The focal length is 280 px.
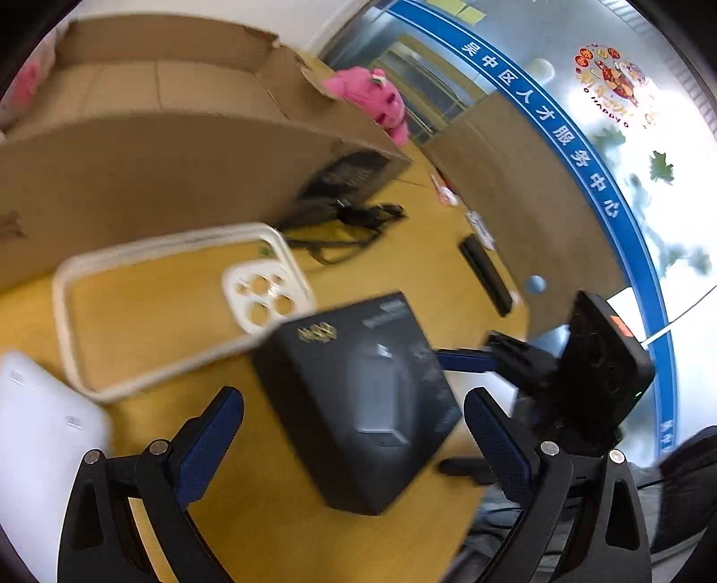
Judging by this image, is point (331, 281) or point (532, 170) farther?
point (532, 170)

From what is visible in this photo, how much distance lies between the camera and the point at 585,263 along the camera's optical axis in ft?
1.896

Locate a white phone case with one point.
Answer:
(63, 314)

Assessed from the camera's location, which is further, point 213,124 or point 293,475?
point 293,475

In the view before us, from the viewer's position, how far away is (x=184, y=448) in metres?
0.062

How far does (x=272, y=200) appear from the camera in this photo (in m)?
0.170

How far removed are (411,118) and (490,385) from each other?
83.7 cm

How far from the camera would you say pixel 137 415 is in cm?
9.5

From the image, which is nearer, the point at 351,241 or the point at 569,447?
the point at 569,447

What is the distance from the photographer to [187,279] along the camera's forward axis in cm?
14.4

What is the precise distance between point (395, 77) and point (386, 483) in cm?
107.0

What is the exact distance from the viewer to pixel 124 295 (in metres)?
0.113

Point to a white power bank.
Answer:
(36,426)

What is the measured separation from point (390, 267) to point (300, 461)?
0.213 metres

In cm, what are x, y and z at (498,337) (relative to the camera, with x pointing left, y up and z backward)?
(-13.5, -2.7, -23.2)

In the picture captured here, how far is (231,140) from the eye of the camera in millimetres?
101

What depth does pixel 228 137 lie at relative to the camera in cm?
9.8

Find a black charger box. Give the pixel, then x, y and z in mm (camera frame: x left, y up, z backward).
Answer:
(350, 359), at (2, -26, -138)

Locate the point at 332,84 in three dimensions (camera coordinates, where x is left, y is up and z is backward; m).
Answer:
(0.047, 0.472, -0.438)

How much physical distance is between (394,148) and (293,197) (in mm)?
121
